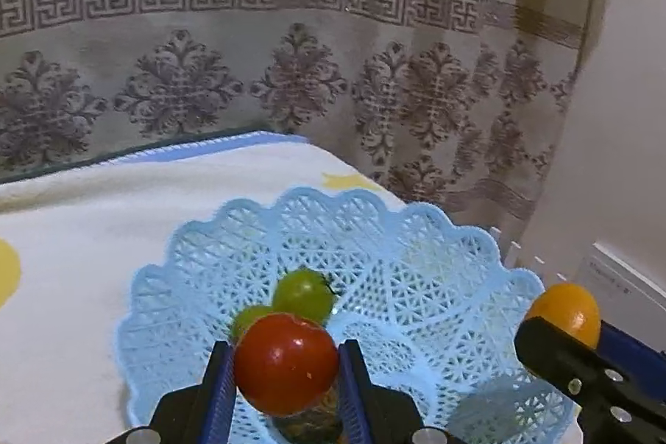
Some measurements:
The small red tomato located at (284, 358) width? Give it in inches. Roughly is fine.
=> 1 inch.
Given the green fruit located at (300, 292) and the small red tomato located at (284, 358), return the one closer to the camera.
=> The small red tomato.
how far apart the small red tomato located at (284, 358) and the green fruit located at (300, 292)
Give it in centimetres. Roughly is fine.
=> 13 centimetres.
